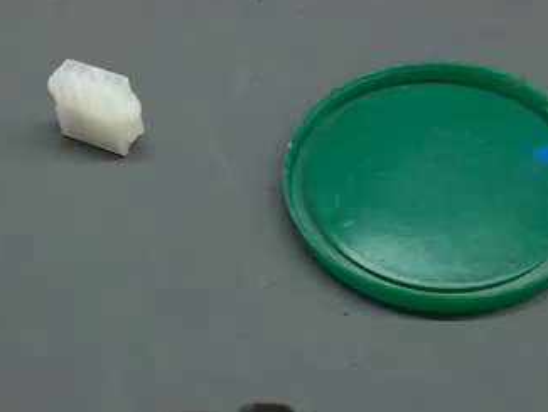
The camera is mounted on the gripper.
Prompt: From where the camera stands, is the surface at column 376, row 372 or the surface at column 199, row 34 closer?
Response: The surface at column 376, row 372

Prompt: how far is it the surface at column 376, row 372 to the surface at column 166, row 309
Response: 2.3 inches

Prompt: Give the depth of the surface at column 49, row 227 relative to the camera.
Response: 11.7 inches

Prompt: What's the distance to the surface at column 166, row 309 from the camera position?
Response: 10.8 inches

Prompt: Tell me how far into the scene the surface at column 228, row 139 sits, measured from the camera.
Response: 12.3 inches

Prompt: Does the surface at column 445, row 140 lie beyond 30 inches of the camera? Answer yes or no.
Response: No

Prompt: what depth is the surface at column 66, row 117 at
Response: 12.2 inches

